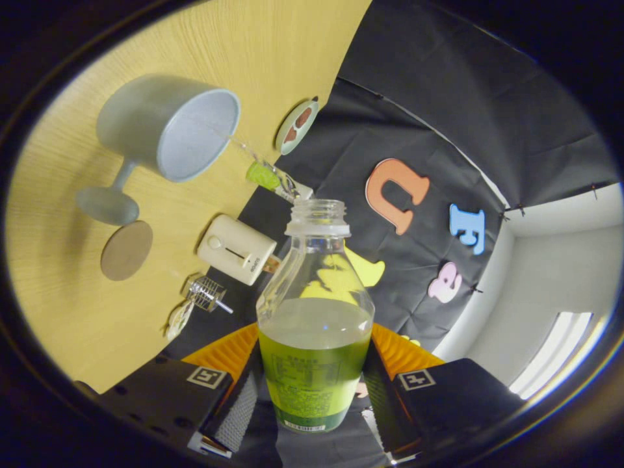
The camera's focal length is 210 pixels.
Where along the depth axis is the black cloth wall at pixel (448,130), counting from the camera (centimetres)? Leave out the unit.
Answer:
73.9
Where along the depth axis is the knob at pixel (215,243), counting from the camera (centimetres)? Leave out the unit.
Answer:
44.5
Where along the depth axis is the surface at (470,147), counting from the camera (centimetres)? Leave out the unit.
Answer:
75.6
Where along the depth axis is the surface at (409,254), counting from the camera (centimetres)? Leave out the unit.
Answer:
85.5
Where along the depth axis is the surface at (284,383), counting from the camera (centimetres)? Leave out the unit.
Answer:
8.7
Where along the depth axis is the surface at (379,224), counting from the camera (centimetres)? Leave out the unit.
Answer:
81.4
